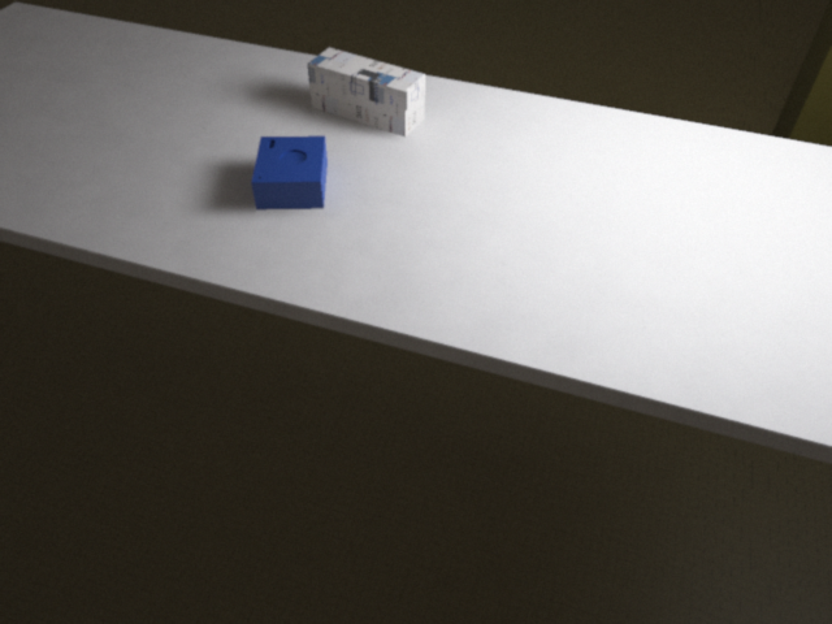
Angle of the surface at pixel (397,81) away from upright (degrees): 89 degrees
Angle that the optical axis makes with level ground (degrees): 46 degrees
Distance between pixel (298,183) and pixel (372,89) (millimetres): 251 millimetres
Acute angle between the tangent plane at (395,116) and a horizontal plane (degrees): 90 degrees
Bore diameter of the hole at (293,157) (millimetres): 40 millimetres
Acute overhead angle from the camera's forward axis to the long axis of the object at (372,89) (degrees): 62 degrees
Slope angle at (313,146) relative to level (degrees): 0 degrees
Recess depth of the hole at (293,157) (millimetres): 4 millimetres
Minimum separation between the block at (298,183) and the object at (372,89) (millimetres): 128 millimetres
